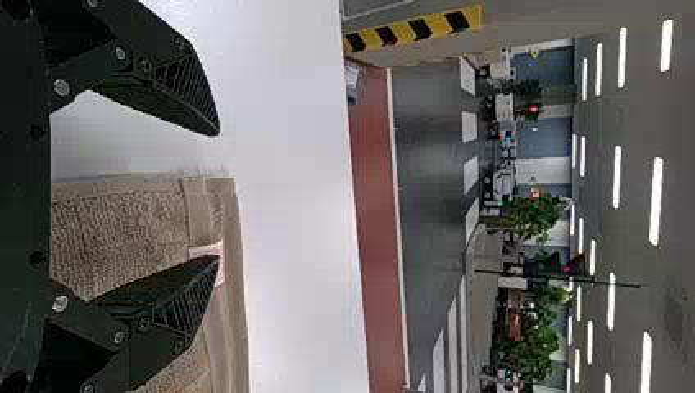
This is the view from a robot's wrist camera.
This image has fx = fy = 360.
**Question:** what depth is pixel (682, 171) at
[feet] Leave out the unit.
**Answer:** 13.9

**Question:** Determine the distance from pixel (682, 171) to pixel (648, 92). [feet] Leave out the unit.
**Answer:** 5.7

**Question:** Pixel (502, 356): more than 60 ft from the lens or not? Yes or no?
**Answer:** no

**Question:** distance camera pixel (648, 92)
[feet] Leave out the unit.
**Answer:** 17.5

